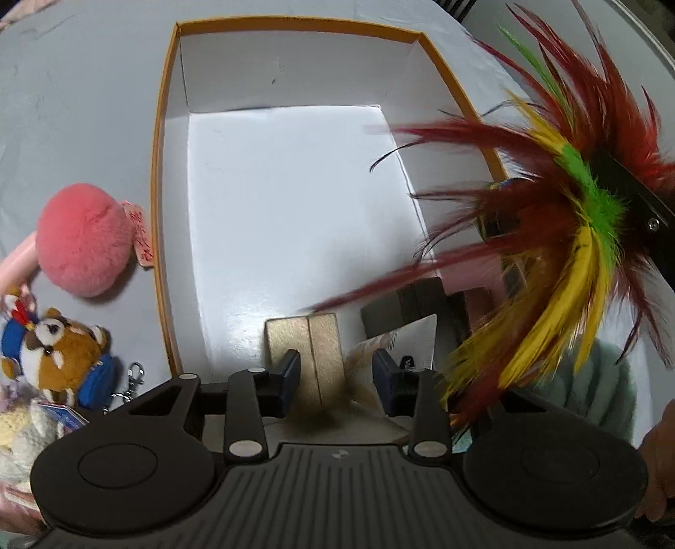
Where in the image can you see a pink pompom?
(85, 241)

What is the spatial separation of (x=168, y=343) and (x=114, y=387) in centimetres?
14.8

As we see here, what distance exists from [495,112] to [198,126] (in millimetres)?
448

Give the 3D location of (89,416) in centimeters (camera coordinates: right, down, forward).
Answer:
(-17.0, 9.2, 14.9)

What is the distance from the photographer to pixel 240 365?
0.226 m

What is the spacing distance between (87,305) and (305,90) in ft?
0.937

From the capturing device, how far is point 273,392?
0.325 feet

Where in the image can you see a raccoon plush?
[63, 355]

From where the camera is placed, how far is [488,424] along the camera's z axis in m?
0.068

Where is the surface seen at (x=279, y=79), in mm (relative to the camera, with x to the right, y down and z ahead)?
(-56, -191, 249)

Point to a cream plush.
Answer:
(25,435)

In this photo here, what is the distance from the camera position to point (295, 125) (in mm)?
290

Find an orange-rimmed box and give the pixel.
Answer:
(163,178)

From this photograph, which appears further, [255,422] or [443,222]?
[443,222]

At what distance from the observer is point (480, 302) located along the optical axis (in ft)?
0.616

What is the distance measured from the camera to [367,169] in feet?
0.978

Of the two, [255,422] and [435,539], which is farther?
[255,422]

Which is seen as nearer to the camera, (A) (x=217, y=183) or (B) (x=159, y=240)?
(B) (x=159, y=240)

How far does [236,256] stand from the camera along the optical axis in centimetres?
24.4

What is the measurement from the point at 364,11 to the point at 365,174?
43.0 centimetres

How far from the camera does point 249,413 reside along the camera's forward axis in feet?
0.245
